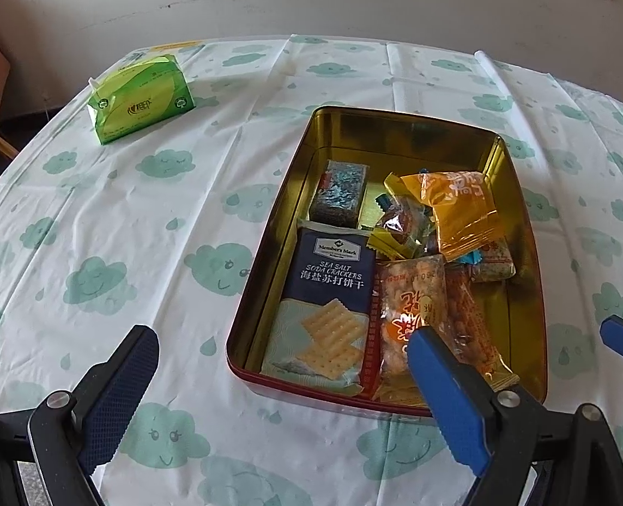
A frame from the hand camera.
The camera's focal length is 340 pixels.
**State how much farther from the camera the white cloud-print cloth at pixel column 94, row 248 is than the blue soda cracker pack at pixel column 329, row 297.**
About 6.5 cm

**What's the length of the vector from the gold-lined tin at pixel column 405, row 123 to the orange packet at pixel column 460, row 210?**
About 11.6 cm

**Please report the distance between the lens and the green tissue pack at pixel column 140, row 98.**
About 33.7 cm

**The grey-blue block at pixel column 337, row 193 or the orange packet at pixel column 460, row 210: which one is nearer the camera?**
The orange packet

